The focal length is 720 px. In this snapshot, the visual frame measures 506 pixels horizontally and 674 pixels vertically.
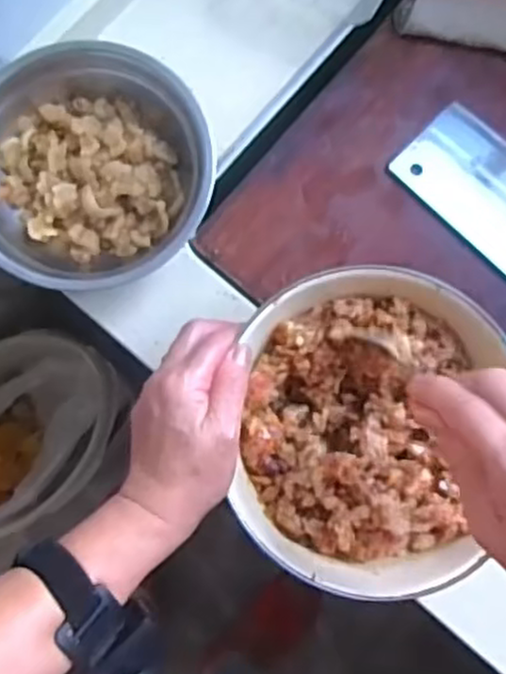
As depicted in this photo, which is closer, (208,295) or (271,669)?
(208,295)

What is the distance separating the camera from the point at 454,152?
587 mm

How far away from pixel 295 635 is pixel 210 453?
951mm

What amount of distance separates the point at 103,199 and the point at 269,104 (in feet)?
0.52

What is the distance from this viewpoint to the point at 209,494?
0.43 metres

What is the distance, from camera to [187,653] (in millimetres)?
1252

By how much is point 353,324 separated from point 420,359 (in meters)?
0.05

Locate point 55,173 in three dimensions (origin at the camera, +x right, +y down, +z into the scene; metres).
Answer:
(-0.150, -0.124, 0.533)

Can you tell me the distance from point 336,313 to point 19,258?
0.23 metres

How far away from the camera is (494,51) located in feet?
1.99

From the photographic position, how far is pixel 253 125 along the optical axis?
0.57 m

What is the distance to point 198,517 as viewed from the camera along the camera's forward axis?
0.43m

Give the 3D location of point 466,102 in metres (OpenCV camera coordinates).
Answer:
(0.180, -0.198, 0.597)

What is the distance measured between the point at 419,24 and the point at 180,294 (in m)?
0.30

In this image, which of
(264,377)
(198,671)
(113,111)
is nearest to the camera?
(264,377)

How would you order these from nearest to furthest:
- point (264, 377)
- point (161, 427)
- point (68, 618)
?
point (68, 618)
point (161, 427)
point (264, 377)

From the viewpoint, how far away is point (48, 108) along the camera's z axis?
1.769 ft

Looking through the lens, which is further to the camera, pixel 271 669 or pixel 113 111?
pixel 271 669

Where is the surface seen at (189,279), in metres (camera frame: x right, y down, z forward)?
(-0.049, -0.045, 0.547)

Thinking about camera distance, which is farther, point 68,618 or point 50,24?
point 50,24

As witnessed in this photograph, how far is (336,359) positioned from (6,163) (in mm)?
288

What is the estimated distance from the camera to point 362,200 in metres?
0.58

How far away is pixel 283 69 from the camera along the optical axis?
1.886 feet
